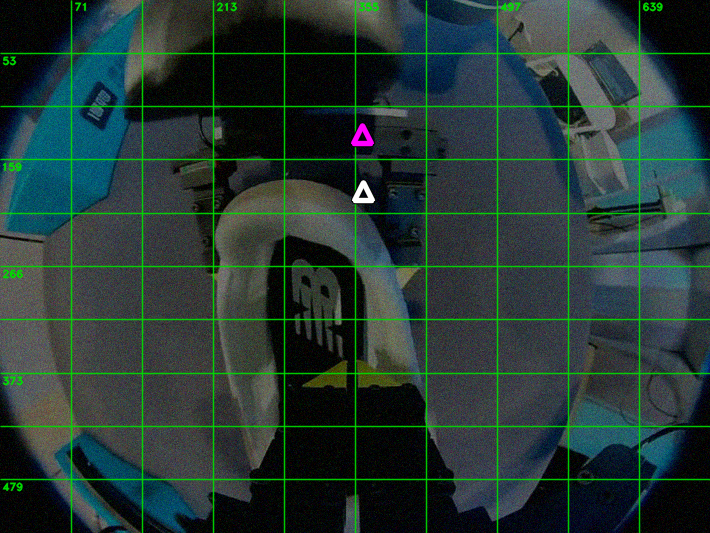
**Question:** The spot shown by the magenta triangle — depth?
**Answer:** It's 8.2 centimetres away.

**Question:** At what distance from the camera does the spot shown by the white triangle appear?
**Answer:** It's about 17.9 centimetres away.

